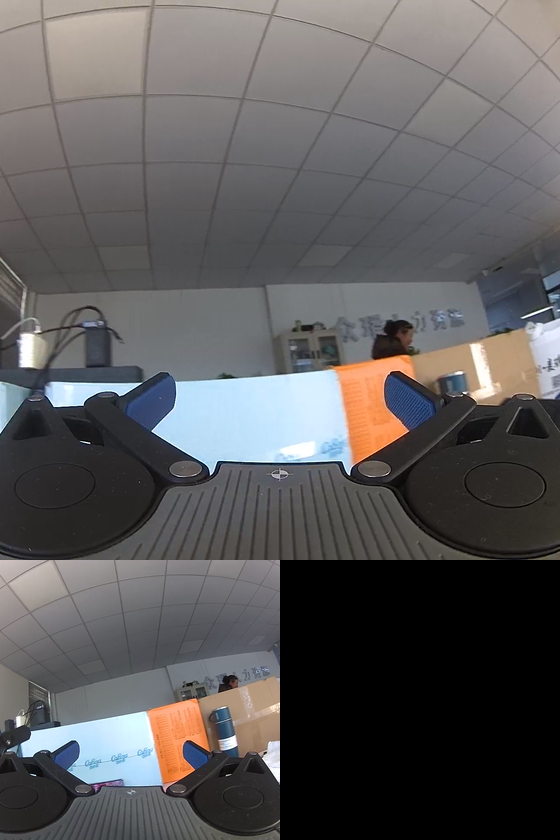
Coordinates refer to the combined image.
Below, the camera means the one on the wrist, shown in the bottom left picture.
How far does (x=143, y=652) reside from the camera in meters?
3.474

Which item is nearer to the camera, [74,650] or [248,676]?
[74,650]

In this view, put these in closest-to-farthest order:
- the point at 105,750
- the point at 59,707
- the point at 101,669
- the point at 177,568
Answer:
the point at 105,750 < the point at 177,568 < the point at 101,669 < the point at 59,707

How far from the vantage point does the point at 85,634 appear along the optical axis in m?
2.390

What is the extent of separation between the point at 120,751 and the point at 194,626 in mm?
3025

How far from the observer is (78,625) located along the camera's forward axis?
2123 millimetres

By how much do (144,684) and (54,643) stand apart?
8.698 ft

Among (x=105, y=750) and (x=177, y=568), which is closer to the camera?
(x=105, y=750)

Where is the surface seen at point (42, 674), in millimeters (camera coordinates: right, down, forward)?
(-2189, -596, 3130)

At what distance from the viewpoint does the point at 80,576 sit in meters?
1.330

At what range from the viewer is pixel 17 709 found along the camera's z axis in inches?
99.82

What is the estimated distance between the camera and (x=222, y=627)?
2904mm

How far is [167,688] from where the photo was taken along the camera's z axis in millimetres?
4340

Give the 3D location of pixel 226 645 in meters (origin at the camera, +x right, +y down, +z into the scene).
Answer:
(2.409, -1.491, 3.782)

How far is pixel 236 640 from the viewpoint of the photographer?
139.21 inches

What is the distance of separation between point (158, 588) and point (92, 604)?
92.7 centimetres

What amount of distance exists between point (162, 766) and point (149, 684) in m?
3.895
